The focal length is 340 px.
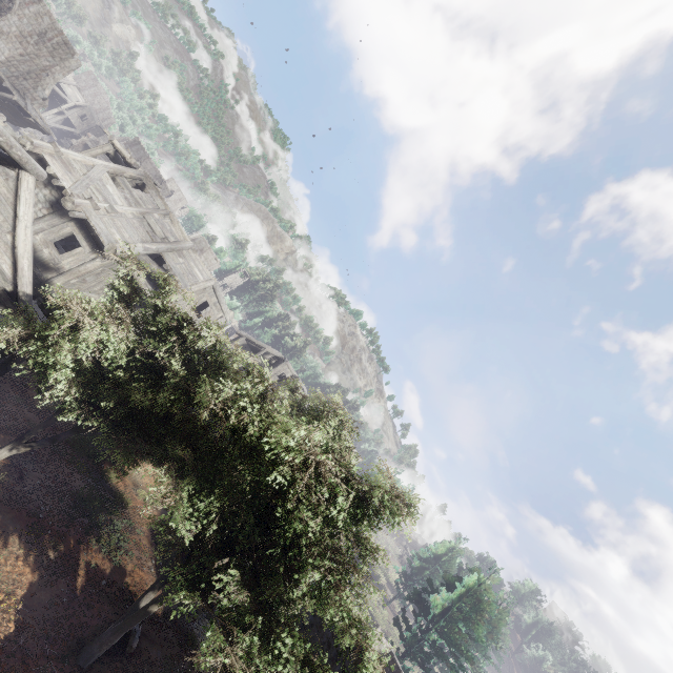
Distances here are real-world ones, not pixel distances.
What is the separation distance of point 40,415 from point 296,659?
46.1ft

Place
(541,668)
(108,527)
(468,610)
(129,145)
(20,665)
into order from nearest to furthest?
(20,665) → (108,527) → (468,610) → (129,145) → (541,668)

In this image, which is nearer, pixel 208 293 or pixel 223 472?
pixel 223 472

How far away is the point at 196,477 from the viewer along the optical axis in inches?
301

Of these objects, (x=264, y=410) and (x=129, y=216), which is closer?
(x=264, y=410)

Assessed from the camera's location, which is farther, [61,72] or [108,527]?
[61,72]

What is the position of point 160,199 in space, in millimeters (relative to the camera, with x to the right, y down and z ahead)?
(-10158, -7914, 19406)

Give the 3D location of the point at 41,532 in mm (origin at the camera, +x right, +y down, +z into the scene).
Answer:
(-8156, 5423, 9305)

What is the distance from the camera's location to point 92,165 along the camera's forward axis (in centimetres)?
1584

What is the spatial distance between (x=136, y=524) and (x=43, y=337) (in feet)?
30.8

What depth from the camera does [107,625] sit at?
897 cm

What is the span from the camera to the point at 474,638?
21172 mm

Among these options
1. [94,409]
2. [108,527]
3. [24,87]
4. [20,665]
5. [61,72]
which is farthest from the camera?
[61,72]

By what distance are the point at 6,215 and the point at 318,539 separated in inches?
538

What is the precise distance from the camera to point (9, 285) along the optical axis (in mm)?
10836

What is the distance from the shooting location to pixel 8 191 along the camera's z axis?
35.7ft

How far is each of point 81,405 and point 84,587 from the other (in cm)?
515

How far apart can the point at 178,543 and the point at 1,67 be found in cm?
3336

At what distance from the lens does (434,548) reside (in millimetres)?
39219

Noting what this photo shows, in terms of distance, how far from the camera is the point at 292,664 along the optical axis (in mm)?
5930

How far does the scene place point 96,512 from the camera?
11891mm

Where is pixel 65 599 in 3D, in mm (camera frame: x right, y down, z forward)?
(-6940, 6752, 8625)

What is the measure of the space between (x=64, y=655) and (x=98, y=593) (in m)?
2.18
